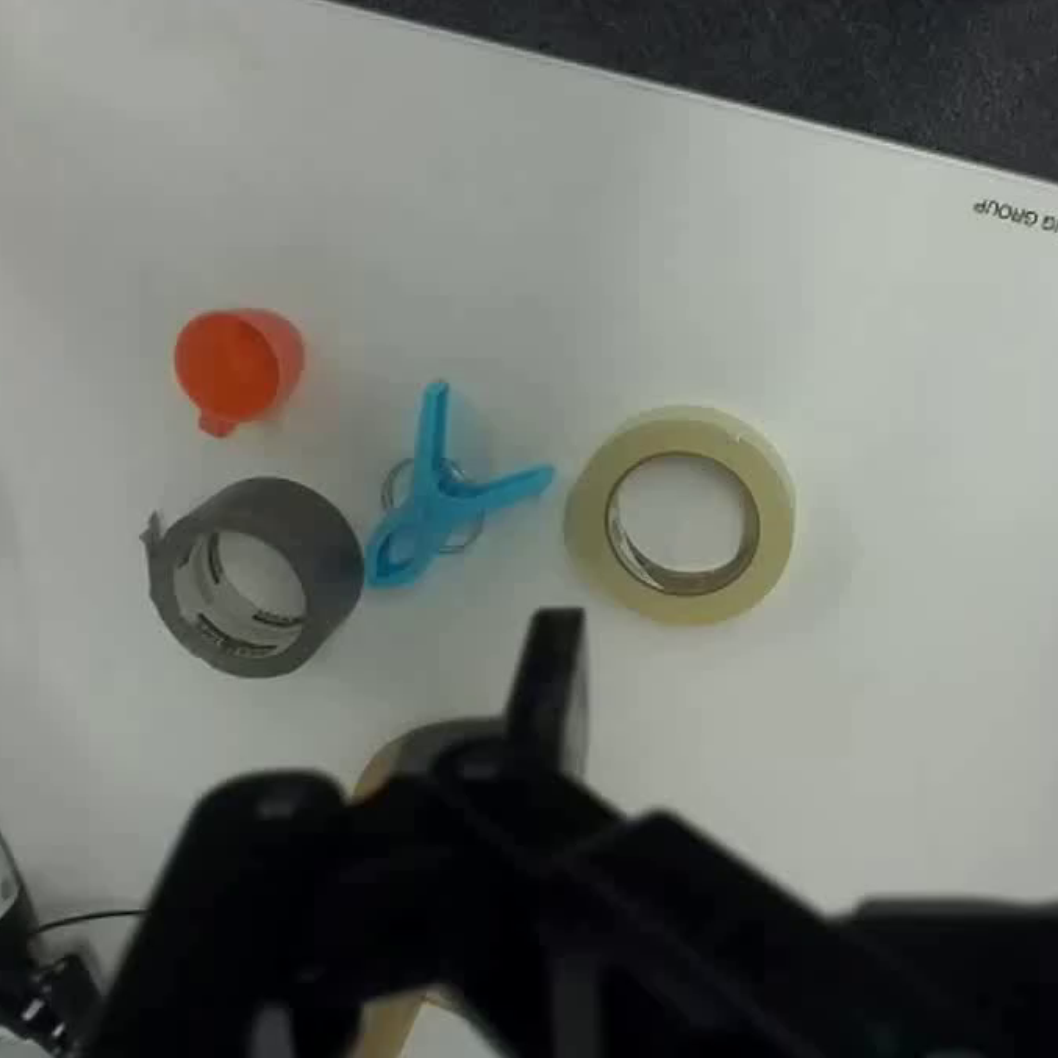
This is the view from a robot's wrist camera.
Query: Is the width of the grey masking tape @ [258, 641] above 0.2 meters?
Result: no
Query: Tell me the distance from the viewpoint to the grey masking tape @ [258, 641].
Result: Measured from the camera, the grey masking tape @ [258, 641] is 0.648 meters away.
